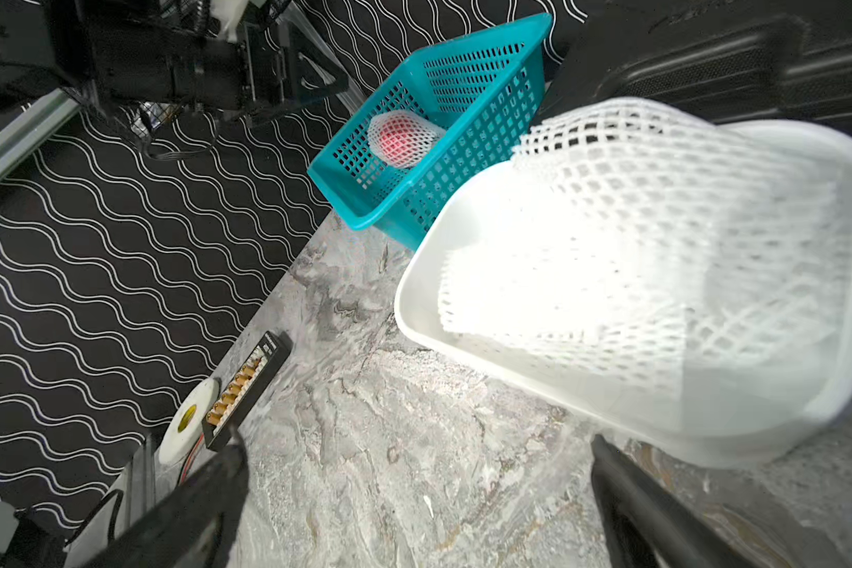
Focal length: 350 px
With respect to the gripper, is the black case at <806, 42> located on the left or on the right?
=> right
Which way, up or down in its own camera frame, should the end effector shift to point directly at the black case at <806, 42>?
=> up
Would moving the gripper 6 cm in its pointing direction leave it still before the black case at <806, 42>?
=> yep
